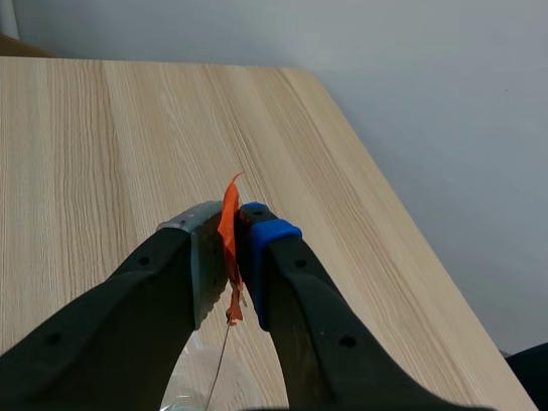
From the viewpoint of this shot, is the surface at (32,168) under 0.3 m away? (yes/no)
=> No.
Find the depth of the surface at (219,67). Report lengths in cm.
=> 70.7 cm.
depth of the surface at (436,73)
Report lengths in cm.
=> 71.9 cm.
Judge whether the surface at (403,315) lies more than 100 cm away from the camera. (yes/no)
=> No.
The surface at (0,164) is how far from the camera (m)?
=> 0.461 m.
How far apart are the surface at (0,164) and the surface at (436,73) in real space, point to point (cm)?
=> 70.1 cm.
